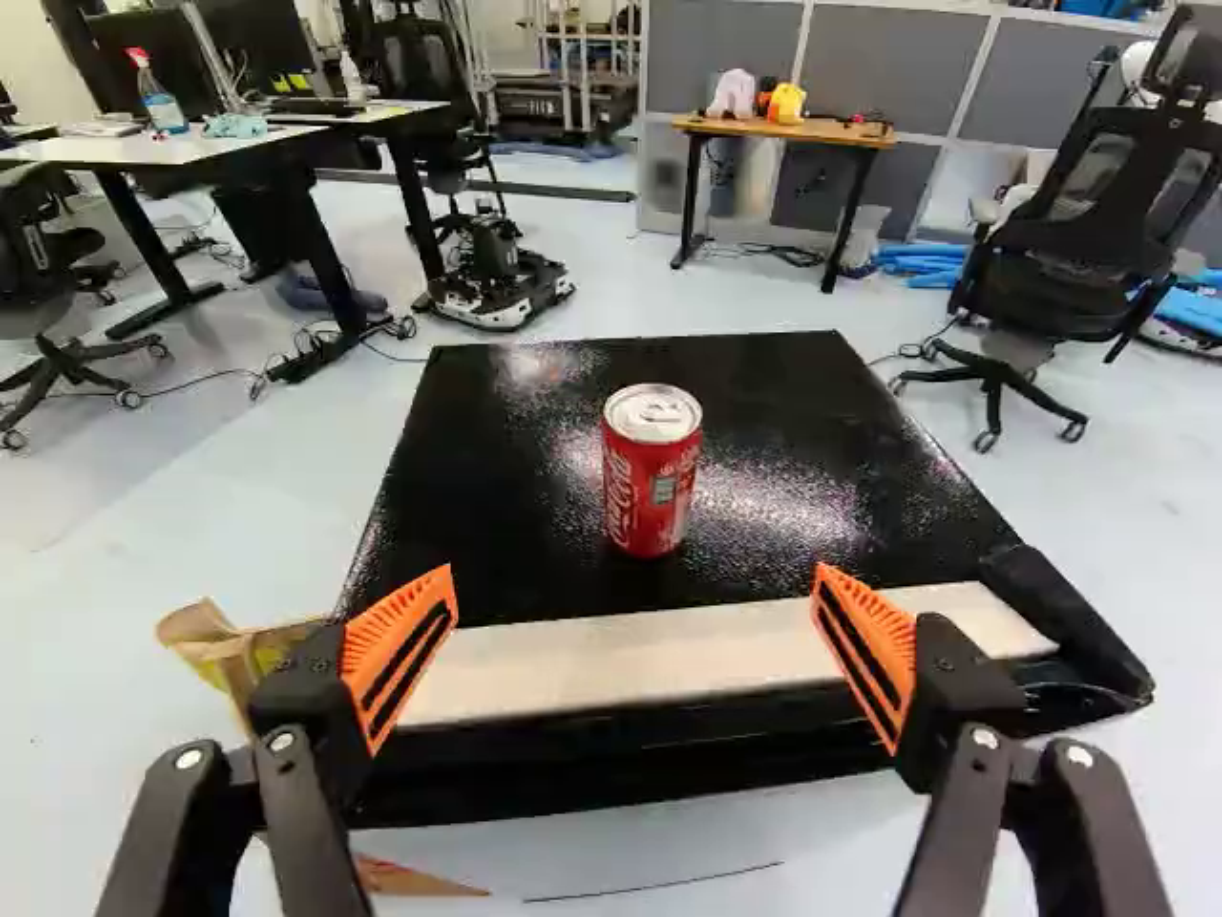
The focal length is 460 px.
<question>What gripper opening do I need for the red can at pixel column 652, row 421?</question>
<answer>53 mm</answer>
<question>how long is the red can at pixel column 652, row 421</question>
<answer>111 mm</answer>
<question>What distance separates the red can at pixel column 652, row 421 from the camera?</question>
<answer>255 mm</answer>
